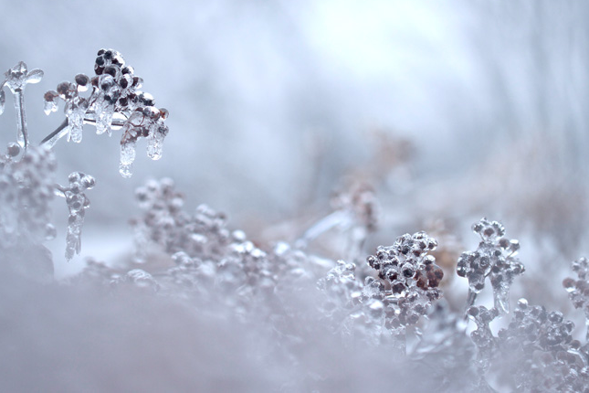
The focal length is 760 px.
Operator: Estimate the distance that separates the frozen berry cluster at 13,196 and the icicle at 74,235. (Unit: cm) Format: JSON
Robot: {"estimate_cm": 3}
Operator: Checking: how far is the frozen berry cluster at 13,196 from my camera right now, in cm? Format: JSON
Robot: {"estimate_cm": 28}
Operator: In this picture, how far from the camera is the icicle at 74,235, in cm? Format: JSON
Robot: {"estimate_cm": 30}
Operator: longest dimension the icicle at 74,235
(Unit: cm) Format: JSON
Robot: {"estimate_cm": 2}
